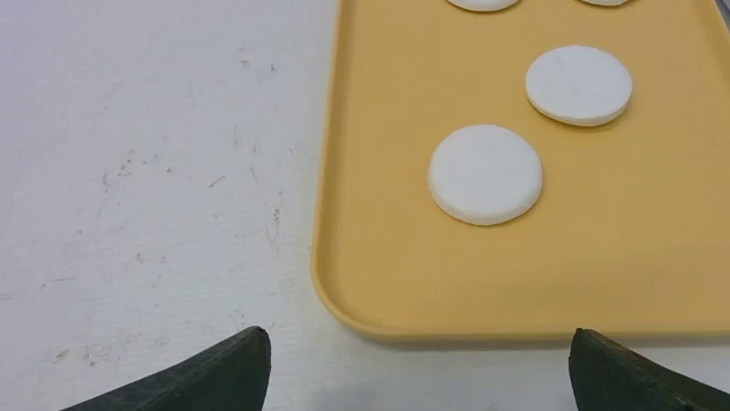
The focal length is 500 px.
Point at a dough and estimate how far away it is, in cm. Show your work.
Position in the image: (486, 166)
Endpoints: (428, 174), (542, 174)
Size in the image = 542 - 428 = 114 px
True size ≈ 5.4 cm
Distance from the camera = focal length * true size / size in the image = 500 * 5.4 / 114 = 23.7 cm
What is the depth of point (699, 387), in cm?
9.8
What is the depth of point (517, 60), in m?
0.279
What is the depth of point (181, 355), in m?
0.198
